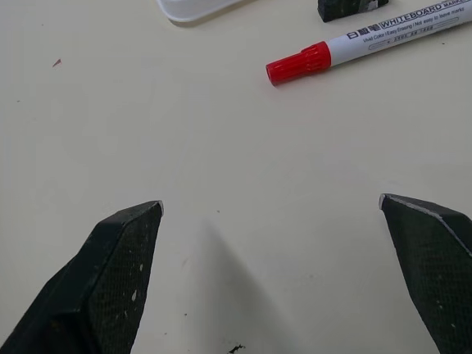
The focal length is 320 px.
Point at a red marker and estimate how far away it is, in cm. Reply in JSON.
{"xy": [384, 33], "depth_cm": 15.5}
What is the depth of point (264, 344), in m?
0.109
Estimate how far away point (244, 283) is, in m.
0.119
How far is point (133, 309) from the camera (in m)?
0.076
